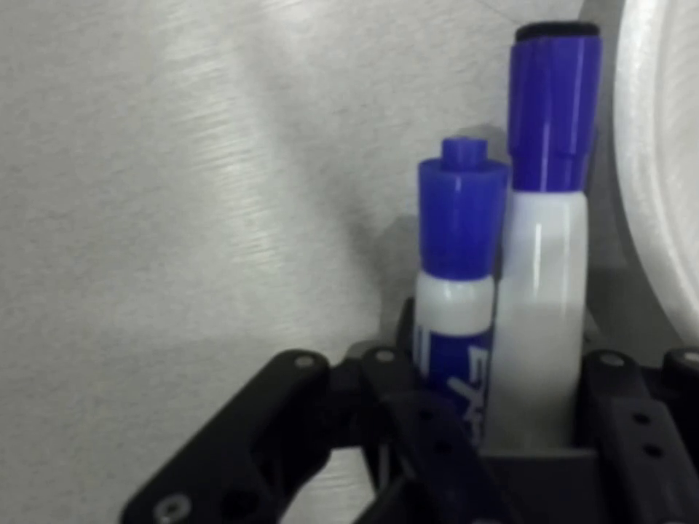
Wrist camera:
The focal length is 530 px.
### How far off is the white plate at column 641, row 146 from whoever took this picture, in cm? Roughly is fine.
13 cm, roughly.

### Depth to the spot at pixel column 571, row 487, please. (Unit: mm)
The depth is 89 mm.

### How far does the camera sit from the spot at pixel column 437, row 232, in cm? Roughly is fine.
12 cm.

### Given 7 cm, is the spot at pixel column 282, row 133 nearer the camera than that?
nope

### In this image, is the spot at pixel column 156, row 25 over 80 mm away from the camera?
yep

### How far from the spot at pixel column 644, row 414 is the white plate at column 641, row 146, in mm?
I get 64 mm.

